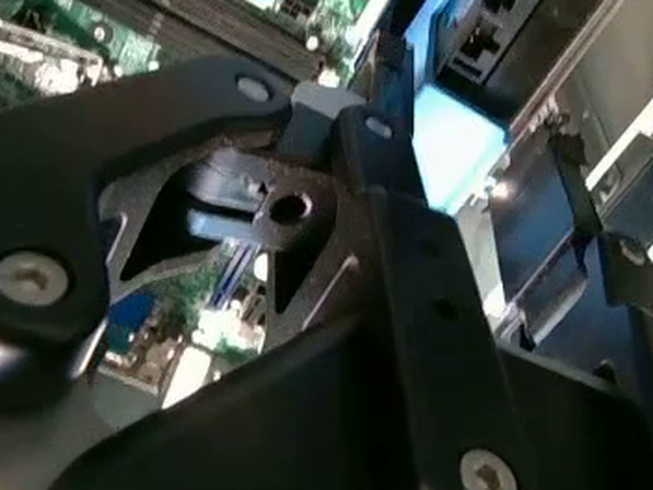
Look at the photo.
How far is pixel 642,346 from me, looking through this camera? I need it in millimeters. Approximately 90 millimeters
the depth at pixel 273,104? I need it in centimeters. Approximately 11 centimeters
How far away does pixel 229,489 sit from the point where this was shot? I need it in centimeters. Approximately 6 centimeters
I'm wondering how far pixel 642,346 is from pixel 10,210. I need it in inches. Approximately 3 inches
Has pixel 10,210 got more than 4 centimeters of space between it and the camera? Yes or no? Yes
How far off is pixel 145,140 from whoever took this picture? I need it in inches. Approximately 4 inches
